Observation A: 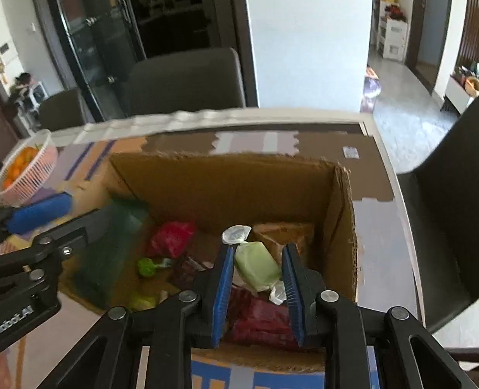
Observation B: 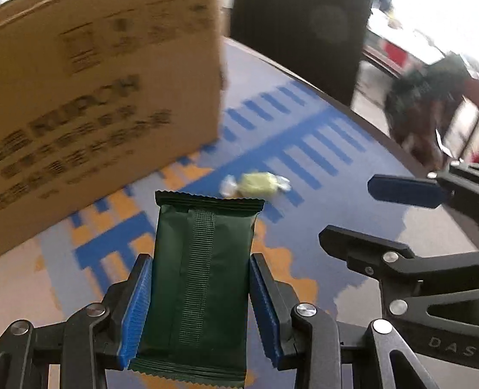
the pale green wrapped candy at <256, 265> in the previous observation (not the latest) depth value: 5 in
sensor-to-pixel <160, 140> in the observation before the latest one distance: 19 in
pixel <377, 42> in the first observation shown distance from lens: 100 in
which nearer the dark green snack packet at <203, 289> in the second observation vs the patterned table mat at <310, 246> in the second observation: the dark green snack packet
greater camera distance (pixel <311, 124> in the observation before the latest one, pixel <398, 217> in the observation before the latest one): pixel <311, 124> in the observation before the latest one
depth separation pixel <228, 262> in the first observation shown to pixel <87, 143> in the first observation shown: 18 in
